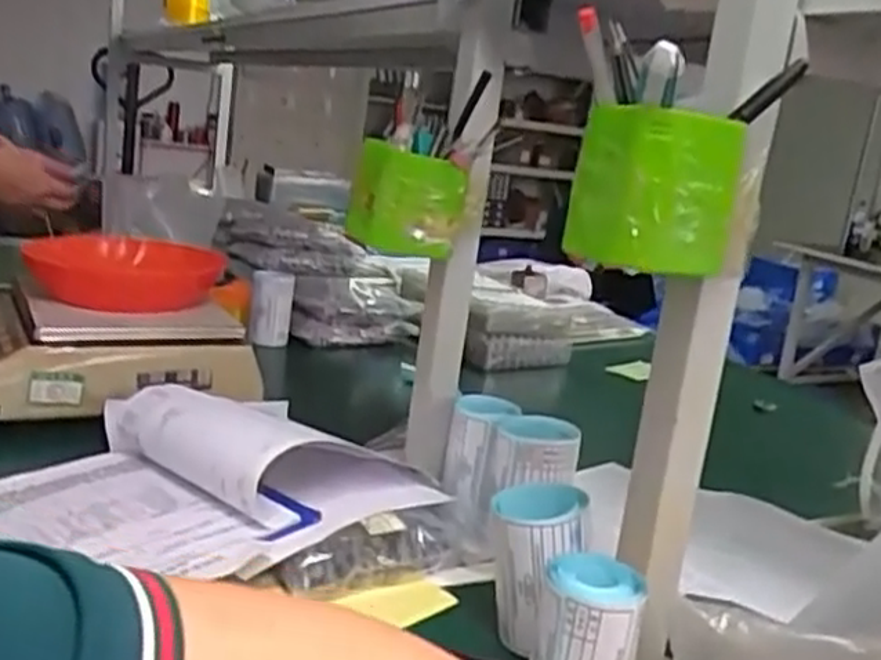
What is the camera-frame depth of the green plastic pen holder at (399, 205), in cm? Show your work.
Edges: (351, 187), (461, 219)
True size across the view ≈ 9.8 cm
Size in pixels = √((461 − 351)² + (219 − 187)²) = 115 px
Focal length ≈ 890 px
Distance from the camera = focal length × true size ÷ size in pixels = 890 × 9.8 ÷ 115 = 75.8 cm
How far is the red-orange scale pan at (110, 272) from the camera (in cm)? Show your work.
Edges: (20, 255), (222, 275)
True size across the view ≈ 23.3 cm
Size in pixels = √((222 − 20)² + (275 − 255)²) = 203 px
Distance from the camera = focal length × true size ÷ size in pixels = 890 × 23.3 ÷ 203 = 102.2 cm
